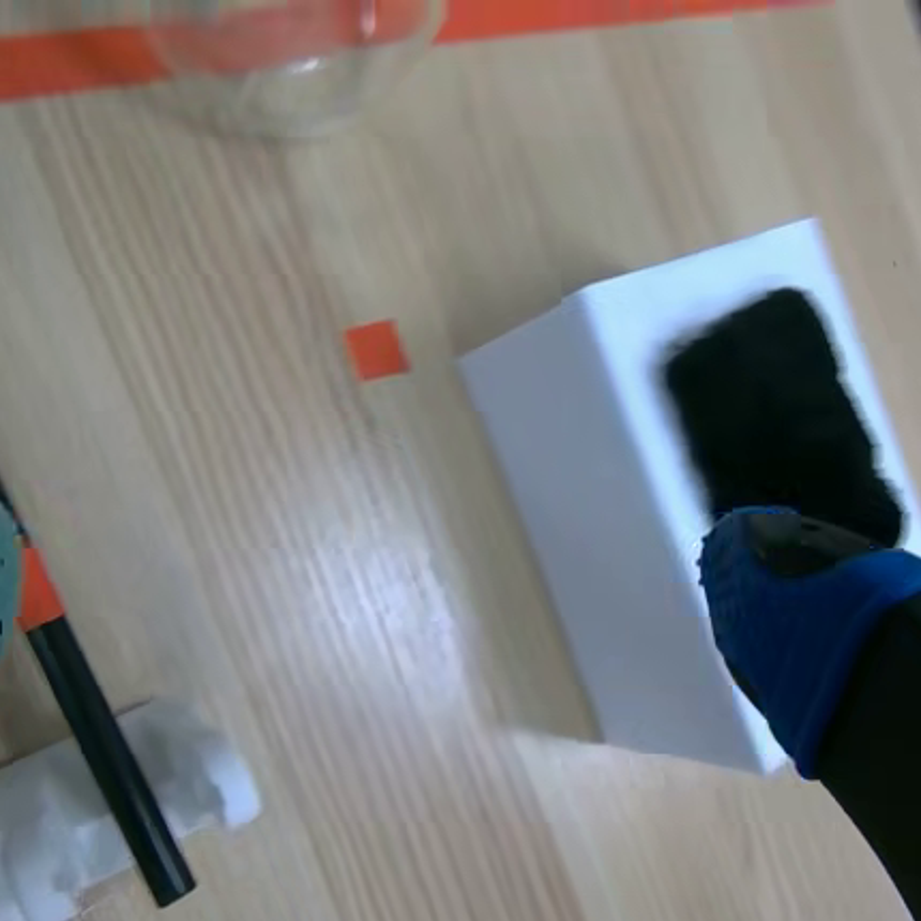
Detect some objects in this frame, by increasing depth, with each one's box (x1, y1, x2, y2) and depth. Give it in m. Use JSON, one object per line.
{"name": "black fuzzy sponge", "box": [664, 289, 904, 546], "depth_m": 0.258}
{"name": "clear glass bowl", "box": [150, 0, 443, 137], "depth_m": 0.279}
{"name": "orange square", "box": [345, 319, 409, 381], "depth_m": 0.296}

